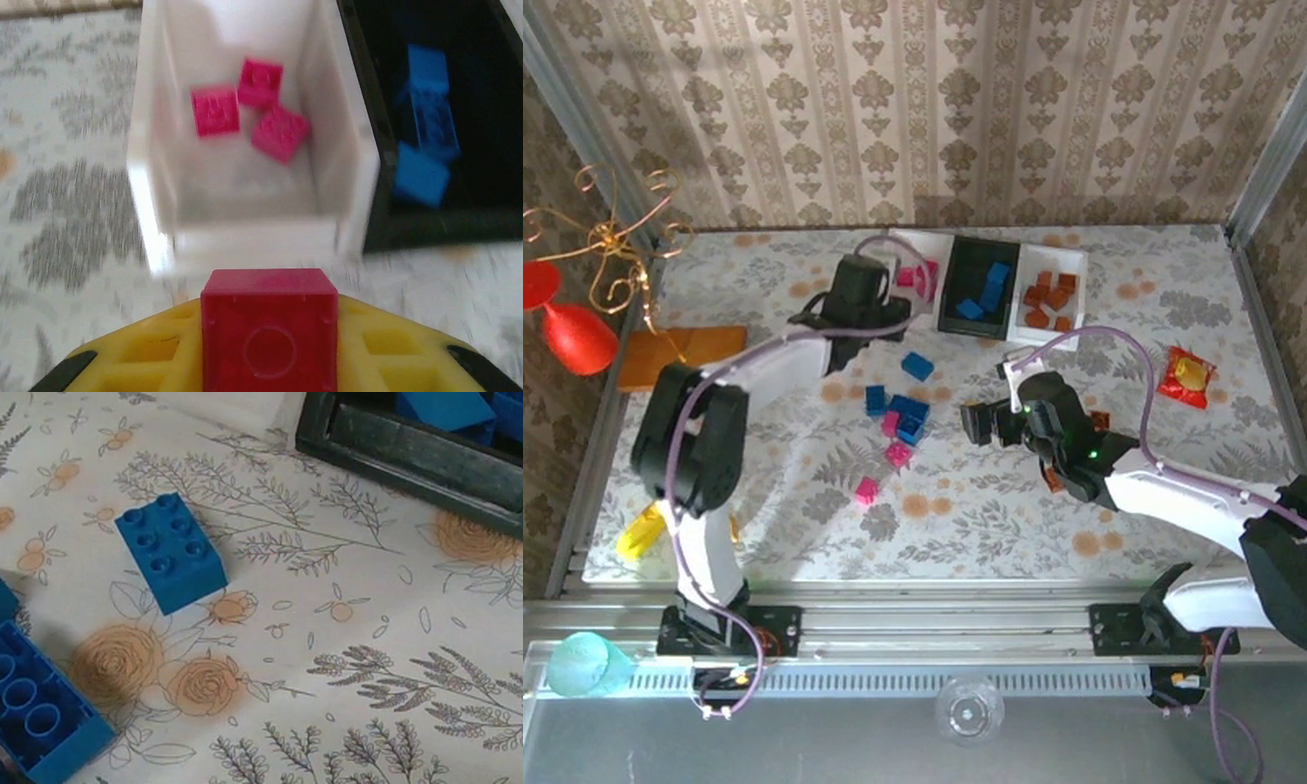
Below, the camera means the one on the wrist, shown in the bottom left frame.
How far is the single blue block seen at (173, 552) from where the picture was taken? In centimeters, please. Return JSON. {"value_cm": 26.2}
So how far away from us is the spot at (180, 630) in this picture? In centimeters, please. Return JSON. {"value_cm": 26.1}
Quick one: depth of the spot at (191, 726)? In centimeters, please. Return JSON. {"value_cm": 23.2}
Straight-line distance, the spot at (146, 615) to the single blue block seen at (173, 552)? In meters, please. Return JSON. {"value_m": 0.031}
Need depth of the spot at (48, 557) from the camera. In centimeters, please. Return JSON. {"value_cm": 29.7}
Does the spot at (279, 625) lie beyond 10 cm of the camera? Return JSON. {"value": true}
